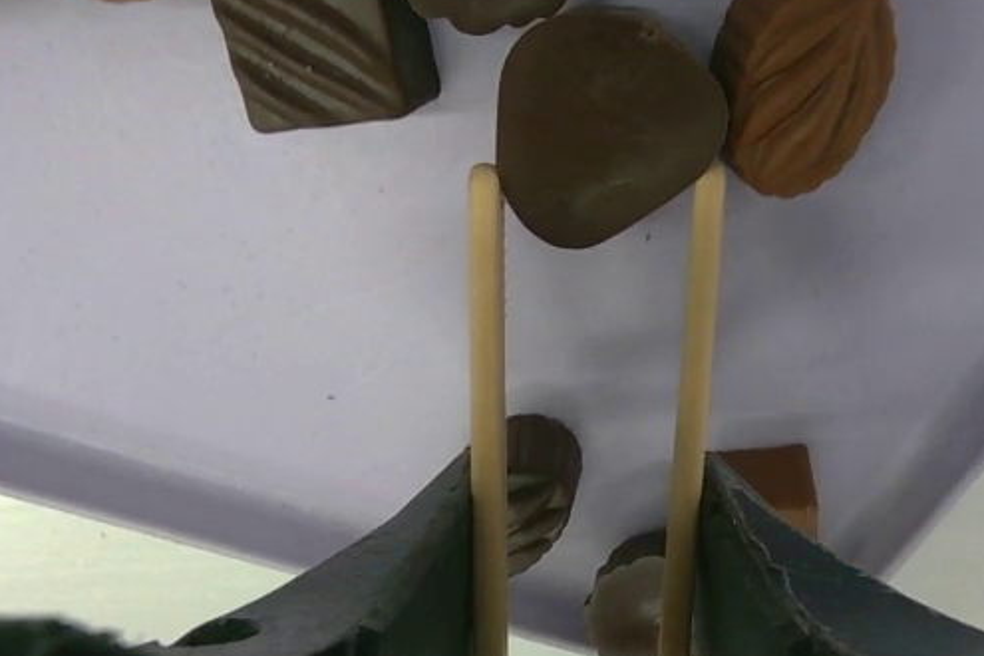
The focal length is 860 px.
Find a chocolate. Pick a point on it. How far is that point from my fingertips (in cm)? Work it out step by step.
Where the fingertips would meet: pixel (586, 467), depth ≈ 15.0 cm
Chocolate: pixel (609, 114), depth ≈ 11.4 cm
Ahead = object depth - fingertip depth = 11.4 - 15.0 = -3.6 cm
Right of the fingertips ≈ 0.3 cm
Down from the fingertips ≈ -5.1 cm
Total distance = √(ahead² + right² + down²) = √((-3.6)² + 0.3² + (-5.1)²) = 6.2 cm
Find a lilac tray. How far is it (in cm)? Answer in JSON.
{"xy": [112, 303], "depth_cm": 15.3}
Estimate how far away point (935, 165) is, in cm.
13.9
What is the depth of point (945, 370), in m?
0.16
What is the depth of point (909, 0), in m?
0.12
